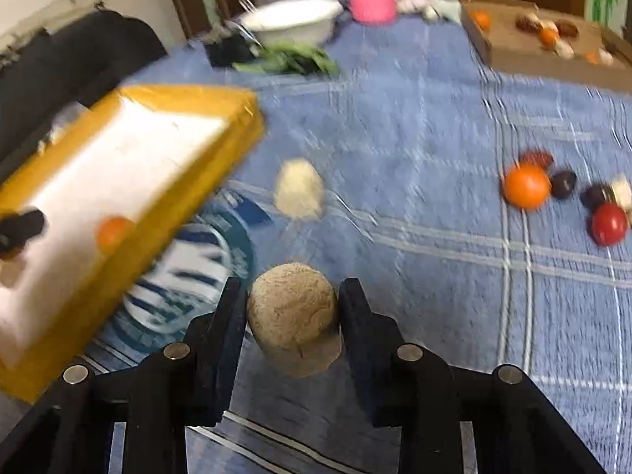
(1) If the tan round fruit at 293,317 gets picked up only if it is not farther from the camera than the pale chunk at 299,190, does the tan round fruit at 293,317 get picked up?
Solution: yes
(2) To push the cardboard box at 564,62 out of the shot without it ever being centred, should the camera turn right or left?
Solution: left
